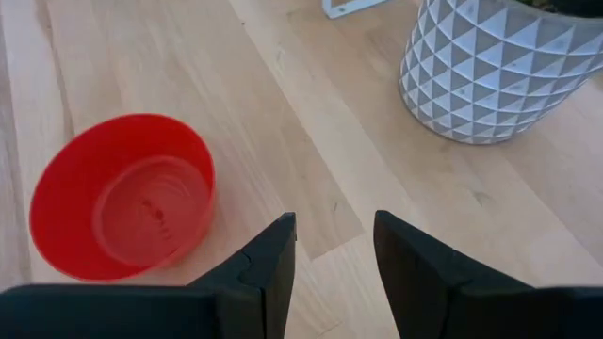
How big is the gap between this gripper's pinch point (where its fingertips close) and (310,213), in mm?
131

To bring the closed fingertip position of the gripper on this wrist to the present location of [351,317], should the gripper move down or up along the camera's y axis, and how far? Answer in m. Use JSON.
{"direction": "down", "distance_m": 0.082}

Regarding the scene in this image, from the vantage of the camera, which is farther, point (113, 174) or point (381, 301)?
point (113, 174)

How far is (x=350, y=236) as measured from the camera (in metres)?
0.231

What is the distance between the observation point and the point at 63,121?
0.278m

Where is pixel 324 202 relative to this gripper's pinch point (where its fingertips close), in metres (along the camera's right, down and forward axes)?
(0.007, 0.007, 0.134)

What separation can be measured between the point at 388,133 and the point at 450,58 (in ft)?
0.265

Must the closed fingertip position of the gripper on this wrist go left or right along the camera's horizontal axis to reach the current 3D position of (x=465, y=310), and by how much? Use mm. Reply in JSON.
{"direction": "right", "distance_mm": 19}

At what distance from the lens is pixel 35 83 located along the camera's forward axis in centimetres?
29.6

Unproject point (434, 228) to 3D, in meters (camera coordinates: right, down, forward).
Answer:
(0.102, 0.044, 0.234)

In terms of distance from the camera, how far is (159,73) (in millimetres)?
301

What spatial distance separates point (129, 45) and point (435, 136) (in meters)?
0.321

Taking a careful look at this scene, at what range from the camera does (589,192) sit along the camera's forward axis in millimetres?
245

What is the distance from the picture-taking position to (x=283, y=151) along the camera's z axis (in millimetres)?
263

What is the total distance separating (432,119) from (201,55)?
9.23 inches

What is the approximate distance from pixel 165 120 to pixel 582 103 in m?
0.369

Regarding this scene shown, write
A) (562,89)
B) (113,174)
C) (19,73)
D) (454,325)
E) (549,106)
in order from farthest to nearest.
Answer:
(19,73), (113,174), (549,106), (562,89), (454,325)

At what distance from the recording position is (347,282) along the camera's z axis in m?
0.217

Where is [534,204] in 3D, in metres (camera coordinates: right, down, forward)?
(0.185, 0.027, 0.241)

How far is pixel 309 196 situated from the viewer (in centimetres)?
24.6

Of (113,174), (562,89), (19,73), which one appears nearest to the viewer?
(562,89)

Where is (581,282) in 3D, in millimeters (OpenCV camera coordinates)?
(200, 79, 216)

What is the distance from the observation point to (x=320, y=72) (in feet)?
0.987

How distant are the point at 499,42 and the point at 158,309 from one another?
0.214 metres

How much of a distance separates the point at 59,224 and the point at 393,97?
0.933 ft

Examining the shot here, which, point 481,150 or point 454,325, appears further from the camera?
point 481,150

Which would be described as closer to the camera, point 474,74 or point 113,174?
point 474,74
